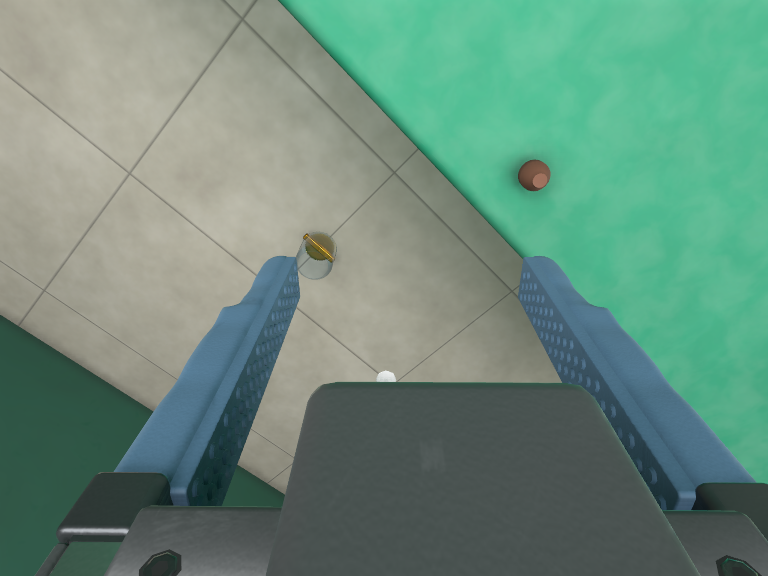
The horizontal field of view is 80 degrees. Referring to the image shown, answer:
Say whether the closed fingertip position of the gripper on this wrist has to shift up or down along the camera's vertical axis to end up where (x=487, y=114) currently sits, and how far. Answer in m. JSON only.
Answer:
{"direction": "up", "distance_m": 0.166}

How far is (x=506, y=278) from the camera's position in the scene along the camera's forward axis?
134.9 centimetres

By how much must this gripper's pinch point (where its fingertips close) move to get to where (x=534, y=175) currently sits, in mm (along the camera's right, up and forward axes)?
(137, 105, 275)

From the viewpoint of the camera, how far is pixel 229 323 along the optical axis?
12.3cm

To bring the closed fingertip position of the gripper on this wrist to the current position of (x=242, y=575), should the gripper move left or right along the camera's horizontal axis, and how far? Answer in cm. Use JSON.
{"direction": "left", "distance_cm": 2.6}

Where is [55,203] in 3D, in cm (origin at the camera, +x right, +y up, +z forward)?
(-90.8, 23.4, 126.6)

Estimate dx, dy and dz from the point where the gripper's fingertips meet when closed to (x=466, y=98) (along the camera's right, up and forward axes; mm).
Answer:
(71, 180, 275)

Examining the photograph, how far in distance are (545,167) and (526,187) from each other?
1.00 inches

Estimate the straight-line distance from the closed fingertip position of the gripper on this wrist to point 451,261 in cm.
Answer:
117.6

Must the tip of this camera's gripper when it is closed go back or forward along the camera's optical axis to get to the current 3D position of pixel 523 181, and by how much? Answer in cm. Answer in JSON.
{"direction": "forward", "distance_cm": 28.9}

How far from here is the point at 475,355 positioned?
1475 mm

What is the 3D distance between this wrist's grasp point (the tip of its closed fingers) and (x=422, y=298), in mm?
1220

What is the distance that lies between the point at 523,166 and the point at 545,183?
30 mm

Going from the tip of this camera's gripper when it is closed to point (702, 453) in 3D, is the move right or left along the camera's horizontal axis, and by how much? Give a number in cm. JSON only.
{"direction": "right", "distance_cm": 4.7}

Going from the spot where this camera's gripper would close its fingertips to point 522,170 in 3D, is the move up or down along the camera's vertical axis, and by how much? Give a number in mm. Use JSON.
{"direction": "up", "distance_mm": 113}

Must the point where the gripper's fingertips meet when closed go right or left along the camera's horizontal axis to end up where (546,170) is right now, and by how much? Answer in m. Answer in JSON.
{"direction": "right", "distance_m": 0.150}

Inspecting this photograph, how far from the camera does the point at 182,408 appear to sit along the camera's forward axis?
0.09m

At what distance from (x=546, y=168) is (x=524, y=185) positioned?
0.084 ft

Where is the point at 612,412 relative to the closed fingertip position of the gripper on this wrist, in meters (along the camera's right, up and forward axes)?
(0.039, -0.030, -0.072)

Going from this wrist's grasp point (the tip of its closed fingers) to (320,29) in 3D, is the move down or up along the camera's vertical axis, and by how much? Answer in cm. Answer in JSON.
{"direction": "up", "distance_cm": 23.3}
